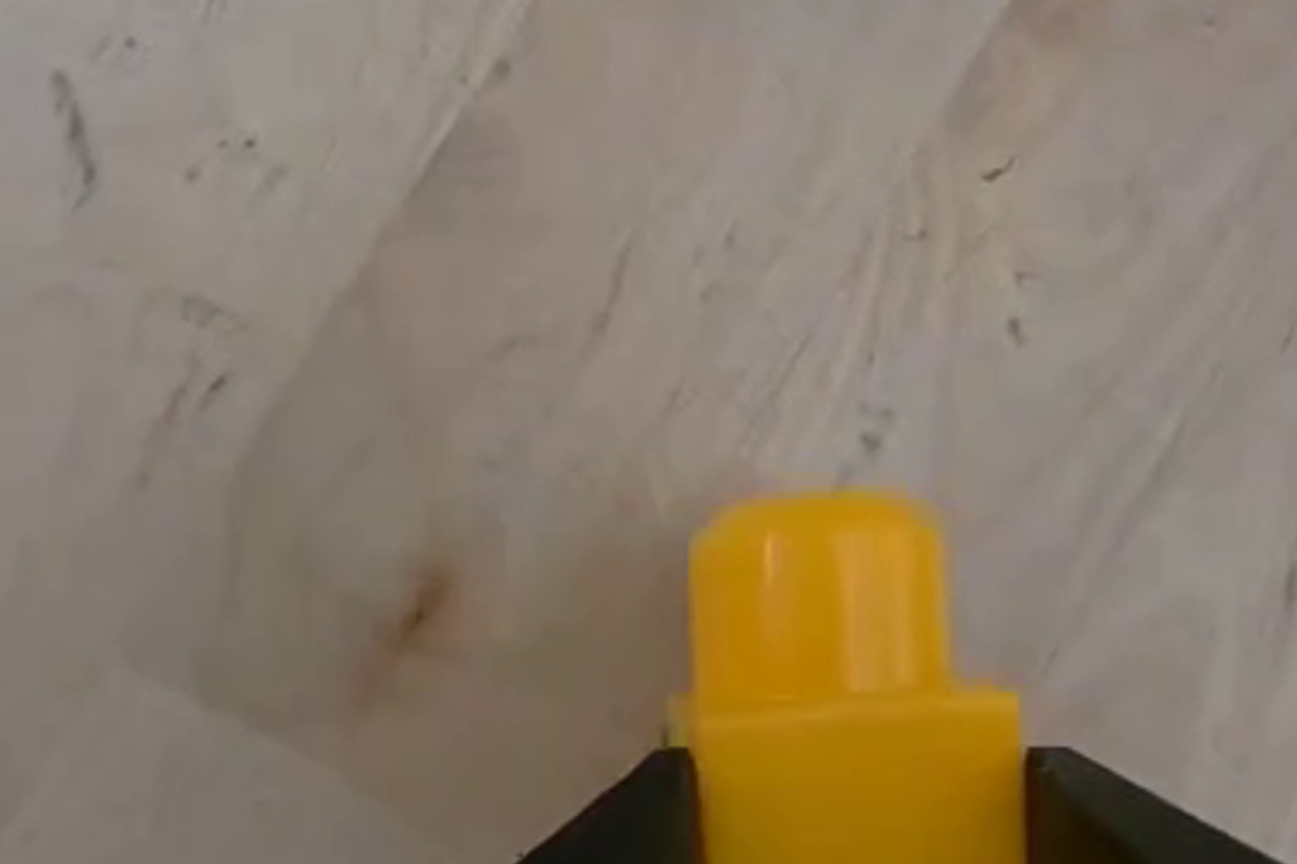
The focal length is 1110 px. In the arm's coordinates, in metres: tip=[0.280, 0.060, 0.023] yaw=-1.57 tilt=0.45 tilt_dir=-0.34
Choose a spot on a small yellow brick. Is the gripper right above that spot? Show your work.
Small yellow brick: pixel (844, 834)
Spot straight below the gripper: (856, 789)
Error right in the image ≈ -0.003 m
Error up in the image ≈ -0.003 m
Image right, in the arm's axes = (cos(yaw), sin(yaw)) = (cos(-1.57), sin(-1.57)) = (0.001, -1.000)
Image up, in the arm's axes = (-sin(yaw), cos(yaw)) = (1.000, 0.001)
Move = error right · image right + error up · image up = -0.003 · (0.001, -1.000) + (-0.003) · (1.000, 0.001) = (-0.003, 0.003) m
Goal = tip + move = (0.280, 0.060) + (-0.003, 0.003) = (0.277, 0.063) m
Distance to move = √((-0.003)² + 0.003²) = 0.004 m
Lined up (within 0.02 m)? 0.004 < 0.02, so yes
